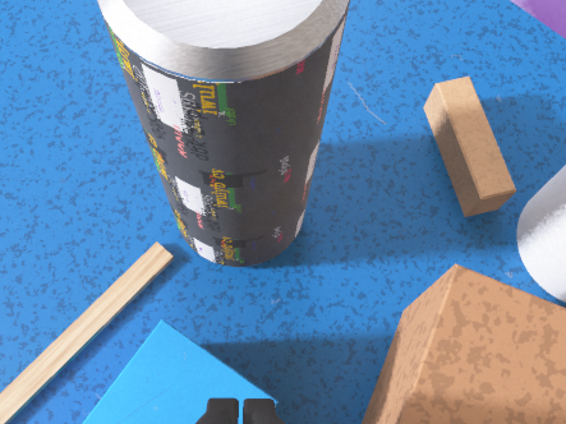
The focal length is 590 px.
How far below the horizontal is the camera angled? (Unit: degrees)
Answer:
Around 68°
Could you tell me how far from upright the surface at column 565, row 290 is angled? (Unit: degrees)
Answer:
Around 2°
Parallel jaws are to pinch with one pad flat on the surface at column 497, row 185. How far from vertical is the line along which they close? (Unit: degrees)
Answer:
Around 1°
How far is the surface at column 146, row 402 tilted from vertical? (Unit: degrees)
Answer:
Around 90°
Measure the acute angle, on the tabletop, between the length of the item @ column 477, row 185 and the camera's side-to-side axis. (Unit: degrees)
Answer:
Around 75°
